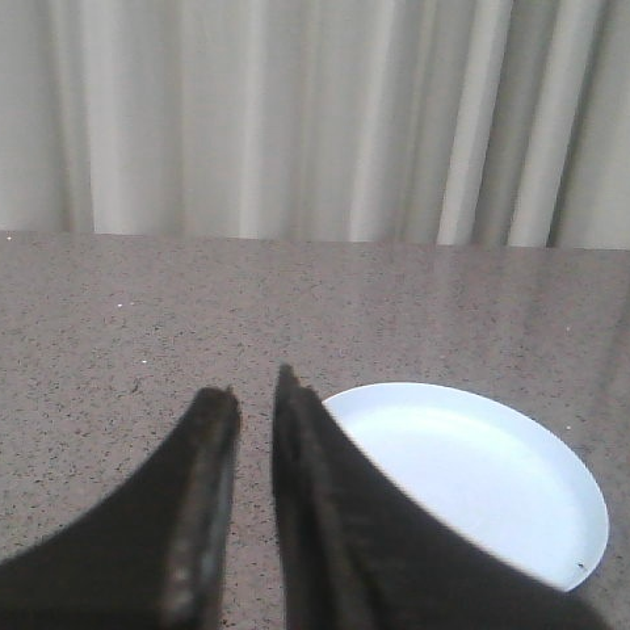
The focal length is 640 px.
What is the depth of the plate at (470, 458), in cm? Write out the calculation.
True span ≈ 17.5 cm
Opposite edges: (365, 385), (603, 552)
Apparent span = √((603 − 365)² + (552 − 385)²) = 291 px
Distance = focal length × true span / apparent span = 640 × 17.5 / 291 = 38.5 cm
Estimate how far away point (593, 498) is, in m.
0.373
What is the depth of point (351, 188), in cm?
75.8
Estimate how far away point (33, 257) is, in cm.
70.0
